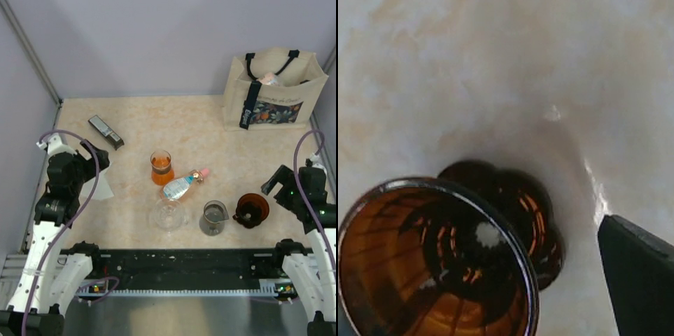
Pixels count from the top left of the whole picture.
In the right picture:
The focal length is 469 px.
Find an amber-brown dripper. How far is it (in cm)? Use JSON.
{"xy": [439, 279], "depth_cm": 28.0}
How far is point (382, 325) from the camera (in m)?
0.244
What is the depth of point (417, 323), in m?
0.252
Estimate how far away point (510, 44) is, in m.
0.266
